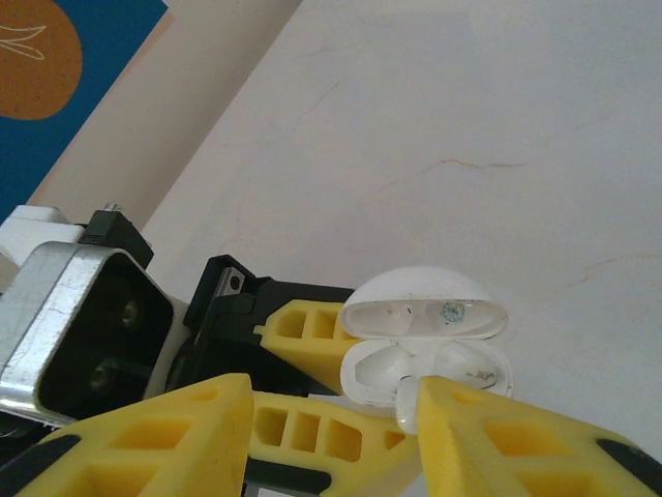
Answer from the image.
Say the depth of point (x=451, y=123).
Its depth is about 15.2 inches.
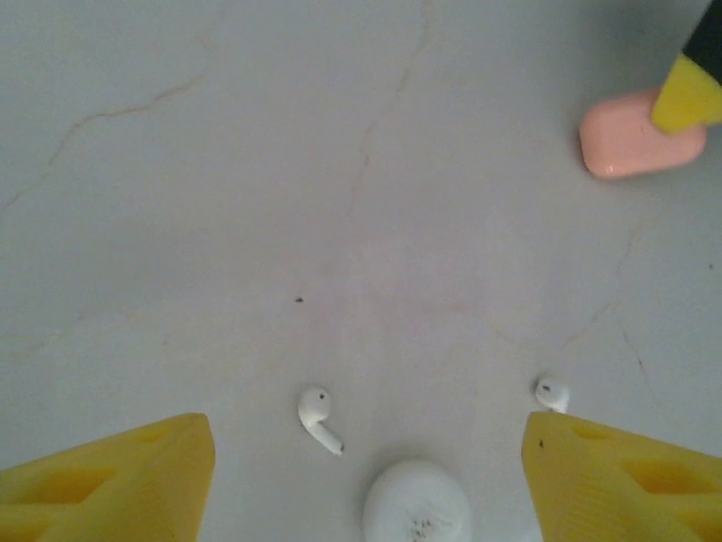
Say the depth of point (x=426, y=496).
Its depth is about 7.7 inches.
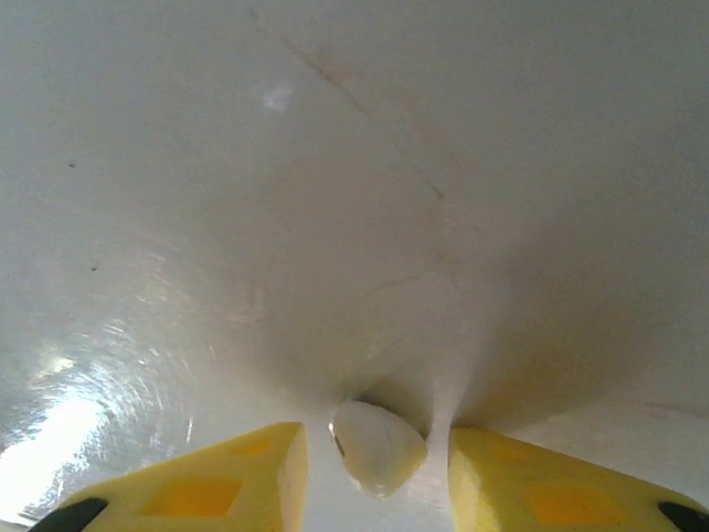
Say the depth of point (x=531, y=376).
Its depth is about 2.8 inches.
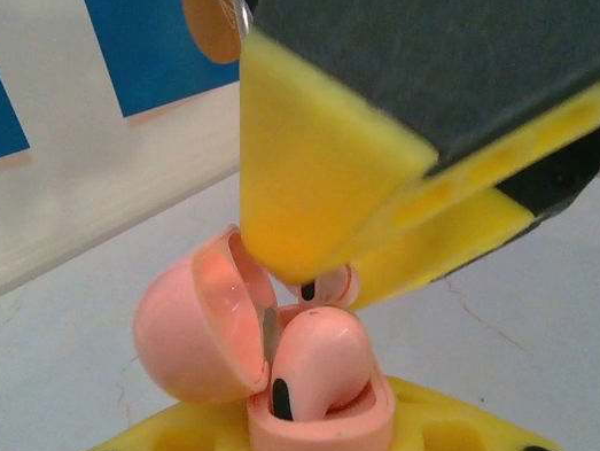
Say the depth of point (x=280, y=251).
Its depth is about 3.1 inches.
